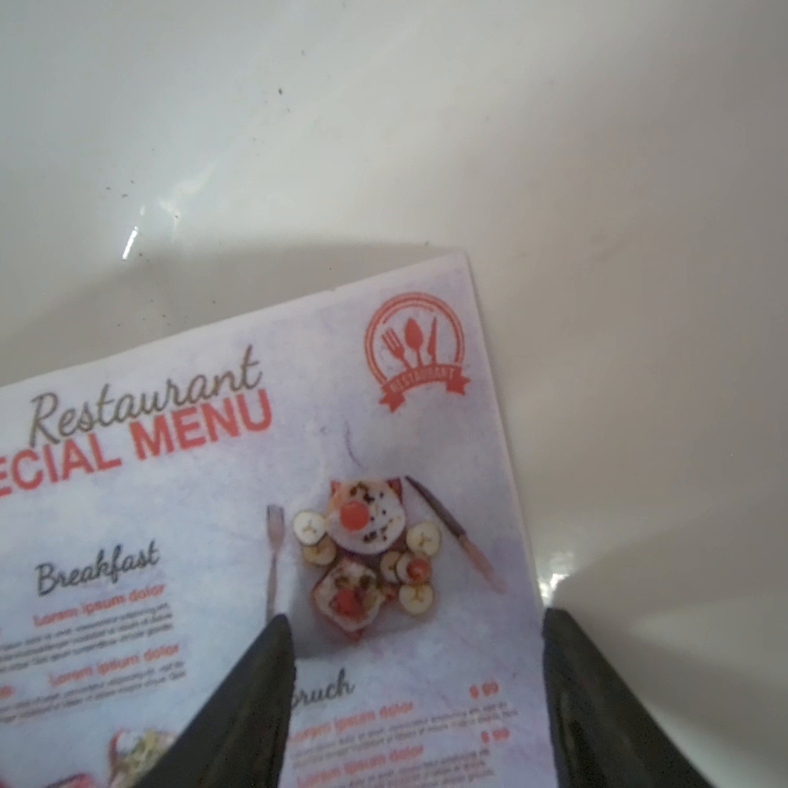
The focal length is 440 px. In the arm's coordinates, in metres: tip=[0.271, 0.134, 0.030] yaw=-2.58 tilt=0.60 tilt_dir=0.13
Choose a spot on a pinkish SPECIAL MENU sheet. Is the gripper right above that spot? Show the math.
Pinkish SPECIAL MENU sheet: pixel (235, 474)
Spot straight below the gripper: (425, 639)
Gap right in the picture ≈ -0.038 m
Gap up in the picture ≈ 0.033 m
Picture right, in the arm's axes = (cos(yaw), sin(yaw)) = (cos(-2.58), sin(-2.58)) = (-0.846, -0.533)
Picture up, in the arm's axes = (-sin(yaw), cos(yaw)) = (0.533, -0.846)
Move = gap right × picture right + gap up × picture up = -0.038 × (-0.846, -0.533) + 0.033 × (0.533, -0.846) = (0.050, -0.008) m
Target = tip + move = (0.271, 0.134) + (0.050, -0.008) = (0.321, 0.126) m
Length of the move = √(0.050² + (-0.008)²) = 0.051 m
Lined up (within 0.02 m)? 0.051 ≥ 0.02, so no
